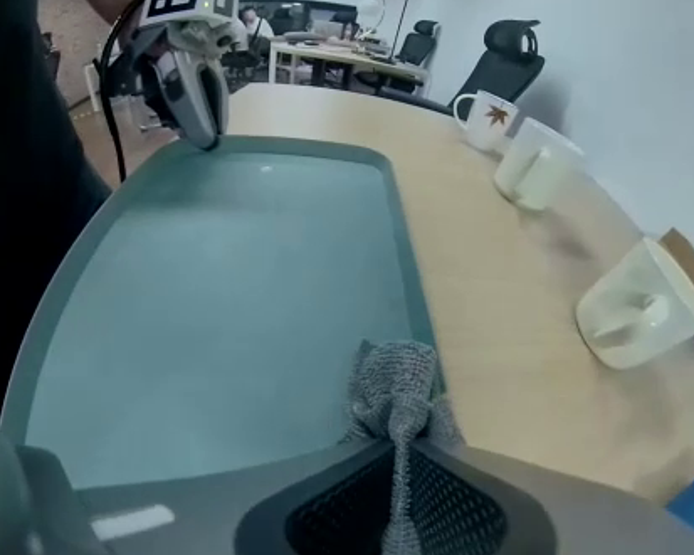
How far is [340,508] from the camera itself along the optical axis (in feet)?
0.193

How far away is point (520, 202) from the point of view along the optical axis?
27.0cm

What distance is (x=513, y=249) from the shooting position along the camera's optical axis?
0.210m

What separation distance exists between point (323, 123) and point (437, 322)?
1.125 ft

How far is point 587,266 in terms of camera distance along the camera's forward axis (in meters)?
0.213

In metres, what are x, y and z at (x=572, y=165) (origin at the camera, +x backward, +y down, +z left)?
(-0.213, -0.146, -0.252)

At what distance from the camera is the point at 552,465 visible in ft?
0.281

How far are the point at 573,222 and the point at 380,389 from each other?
1.292ft

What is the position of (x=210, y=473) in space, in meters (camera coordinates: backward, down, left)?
(-0.089, 0.082, 0.065)

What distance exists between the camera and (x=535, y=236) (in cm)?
23.4

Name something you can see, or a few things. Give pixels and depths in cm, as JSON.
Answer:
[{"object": "tray floor", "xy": [226, 313], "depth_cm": 14.2}, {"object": "grey knitted cloth", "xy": [397, 379], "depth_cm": 11.1}]

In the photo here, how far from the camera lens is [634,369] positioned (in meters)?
0.124

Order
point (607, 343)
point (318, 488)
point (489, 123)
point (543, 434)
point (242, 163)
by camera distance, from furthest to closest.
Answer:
point (489, 123) > point (242, 163) > point (607, 343) > point (543, 434) > point (318, 488)

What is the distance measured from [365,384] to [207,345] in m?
0.087

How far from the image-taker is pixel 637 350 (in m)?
0.101

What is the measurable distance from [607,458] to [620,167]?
860 mm

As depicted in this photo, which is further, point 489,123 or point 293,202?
point 489,123

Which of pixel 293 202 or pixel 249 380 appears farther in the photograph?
pixel 293 202
